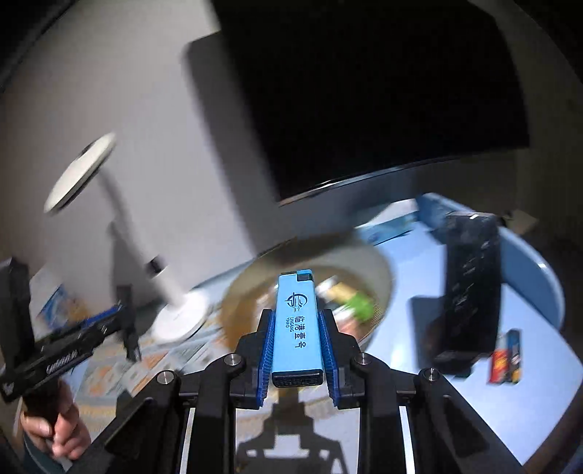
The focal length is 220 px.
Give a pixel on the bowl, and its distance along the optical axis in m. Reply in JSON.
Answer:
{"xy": [379, 269], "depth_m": 0.336}

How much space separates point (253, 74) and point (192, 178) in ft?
0.817

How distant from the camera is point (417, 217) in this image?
0.500m

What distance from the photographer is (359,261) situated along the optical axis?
1.277 feet

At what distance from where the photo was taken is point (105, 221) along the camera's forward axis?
40.3 cm

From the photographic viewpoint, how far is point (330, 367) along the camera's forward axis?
81 millimetres

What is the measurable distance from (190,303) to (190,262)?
0.335 ft

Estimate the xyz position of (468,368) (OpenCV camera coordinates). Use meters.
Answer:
(0.221, 0.140, 0.193)

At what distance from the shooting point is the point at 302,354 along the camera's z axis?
0.098m

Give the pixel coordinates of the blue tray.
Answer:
[539, 298]

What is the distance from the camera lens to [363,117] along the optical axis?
31.9cm

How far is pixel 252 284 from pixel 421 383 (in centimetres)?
36.9

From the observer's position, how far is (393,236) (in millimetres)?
474

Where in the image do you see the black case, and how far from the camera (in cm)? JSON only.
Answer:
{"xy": [470, 287], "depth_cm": 18.7}

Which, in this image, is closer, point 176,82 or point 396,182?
point 176,82

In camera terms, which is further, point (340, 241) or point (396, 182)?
point (396, 182)

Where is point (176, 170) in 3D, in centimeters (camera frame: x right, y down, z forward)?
(-24.6, -18.4, 39.9)

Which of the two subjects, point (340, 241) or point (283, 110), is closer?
point (283, 110)

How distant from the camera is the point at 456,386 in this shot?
18.4 centimetres

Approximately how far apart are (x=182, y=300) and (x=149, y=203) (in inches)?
9.27
